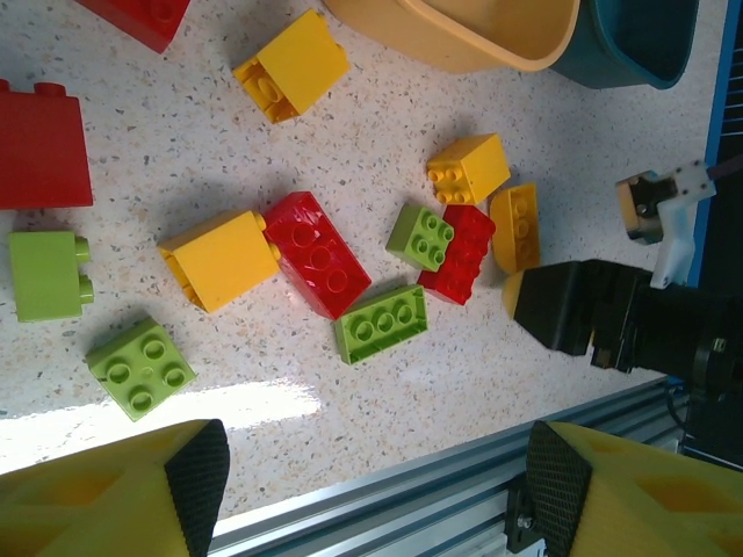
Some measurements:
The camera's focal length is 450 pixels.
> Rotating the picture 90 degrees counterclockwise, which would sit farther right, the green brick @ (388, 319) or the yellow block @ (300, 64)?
the green brick
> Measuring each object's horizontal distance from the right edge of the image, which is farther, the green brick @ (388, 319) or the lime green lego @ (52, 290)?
the lime green lego
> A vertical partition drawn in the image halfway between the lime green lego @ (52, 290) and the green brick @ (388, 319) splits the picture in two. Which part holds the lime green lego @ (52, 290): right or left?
left
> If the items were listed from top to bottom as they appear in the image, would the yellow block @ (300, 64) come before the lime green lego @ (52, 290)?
yes
